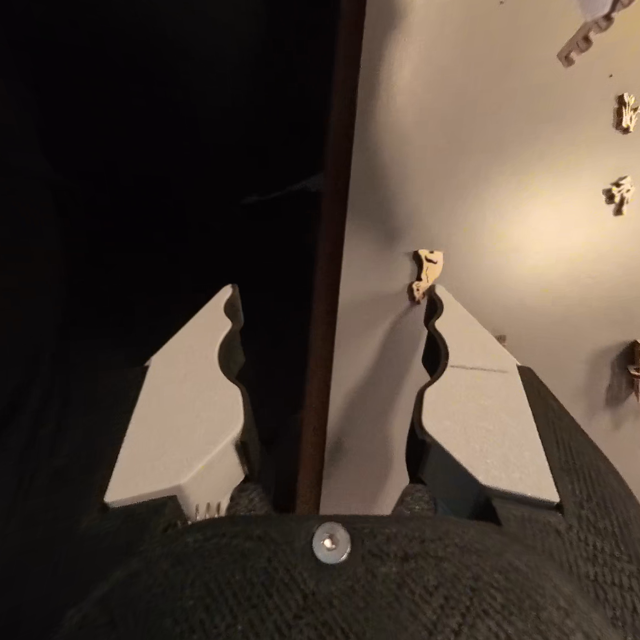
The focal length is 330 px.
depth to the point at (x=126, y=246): 18 cm
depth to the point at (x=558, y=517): 6 cm
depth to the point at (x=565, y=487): 6 cm
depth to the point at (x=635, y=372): 19 cm
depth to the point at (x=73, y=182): 17 cm
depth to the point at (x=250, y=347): 20 cm
